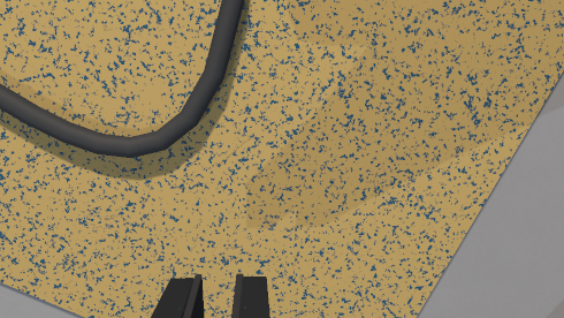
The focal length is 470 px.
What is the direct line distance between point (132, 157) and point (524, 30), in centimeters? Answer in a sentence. The direct distance between point (132, 157) and point (524, 30) works out to 9.7cm.
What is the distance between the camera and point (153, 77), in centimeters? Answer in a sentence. The distance from the camera to point (153, 77) is 11.0cm.
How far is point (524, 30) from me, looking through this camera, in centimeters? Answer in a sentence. Relative to the camera, point (524, 30) sits at a depth of 11.1cm.
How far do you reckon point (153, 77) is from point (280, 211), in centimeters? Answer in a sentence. The direct distance between point (153, 77) and point (280, 211) works out to 4.4cm.
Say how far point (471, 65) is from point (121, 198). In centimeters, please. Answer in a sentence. The distance separating point (471, 65) and point (121, 198) is roughly 9.0cm.
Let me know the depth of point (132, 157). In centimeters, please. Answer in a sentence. From where the picture was taken, point (132, 157) is about 11.0cm away.
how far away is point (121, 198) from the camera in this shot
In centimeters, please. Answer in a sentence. The camera depth at point (121, 198) is 11.6cm.
